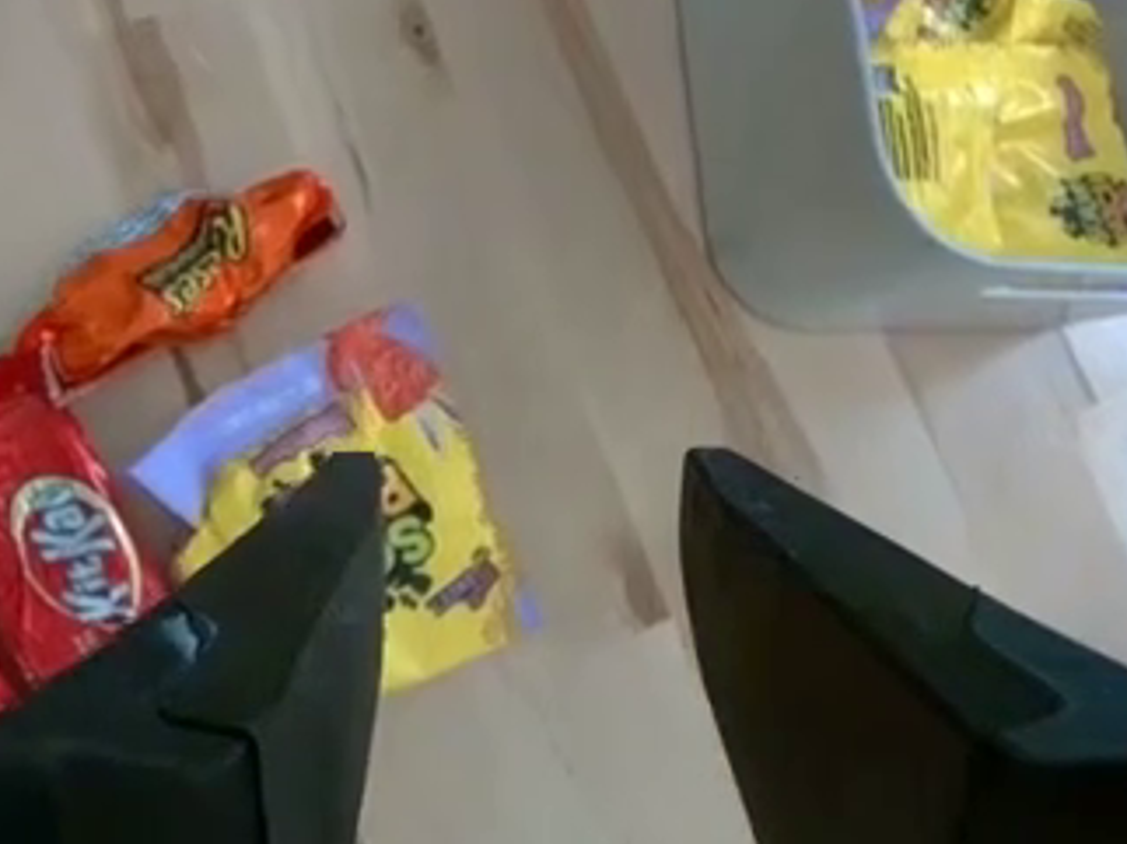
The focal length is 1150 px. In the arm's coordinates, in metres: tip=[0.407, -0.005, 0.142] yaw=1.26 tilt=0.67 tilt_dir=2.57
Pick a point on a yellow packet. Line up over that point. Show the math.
Yellow packet: at (453, 593)
Going straight down, the gripper lands at: (361, 590)
Error right in the image ≈ 0.019 m
Error up in the image ≈ 0.000 m
Image right, in the arm's axes = (cos(yaw), sin(yaw)) = (cos(1.26), sin(1.26)) = (0.306, 0.952)
Image up, in the arm's axes = (-sin(yaw), cos(yaw)) = (-0.952, 0.306)
Move = error right × image right + error up × image up = 0.019 × (0.306, 0.952) + 0.000 × (-0.952, 0.306) = (0.006, 0.018) m
Goal = tip + move = (0.407, -0.005) + (0.006, 0.018) = (0.413, 0.013) m
Length of the move = √(0.006² + 0.018²) = 0.019 m
Lined up before the move (within 0.02 m)? 0.019 < 0.02, so yes
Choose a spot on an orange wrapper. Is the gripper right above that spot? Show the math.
Orange wrapper: at (190, 257)
Going straight down, the gripper lands at: (361, 590)
Error right in the image ≈ -0.041 m
Error up in the image ≈ 0.067 m
Image right, in the arm's axes = (cos(yaw), sin(yaw)) = (cos(1.26), sin(1.26)) = (0.306, 0.952)
Image up, in the arm's axes = (-sin(yaw), cos(yaw)) = (-0.952, 0.306)
Move = error right × image right + error up × image up = -0.041 × (0.306, 0.952) + 0.067 × (-0.952, 0.306) = (-0.076, -0.019) m
Goal = tip + move = (0.407, -0.005) + (-0.076, -0.019) = (0.331, -0.024) m
Length of the move = √((-0.076)² + (-0.019)²) = 0.078 m
Lined up (within 0.02 m)? 0.078 ≥ 0.02, so no
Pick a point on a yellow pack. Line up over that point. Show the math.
Yellow pack: at (1006, 145)
Going straight down, the gripper lands at: (361, 590)
Error right in the image ≈ 0.164 m
Error up in the image ≈ 0.116 m
Image right, in the arm's axes = (cos(yaw), sin(yaw)) = (cos(1.26), sin(1.26)) = (0.306, 0.952)
Image up, in the arm's axes = (-sin(yaw), cos(yaw)) = (-0.952, 0.306)
Move = error right × image right + error up × image up = 0.164 × (0.306, 0.952) + 0.116 × (-0.952, 0.306) = (-0.060, 0.192) m
Goal = tip + move = (0.407, -0.005) + (-0.060, 0.192) = (0.347, 0.187) m
Length of the move = √((-0.060)² + 0.192²) = 0.201 m
Lined up before the move (within 0.02 m)? 0.201 ≥ 0.02, so no
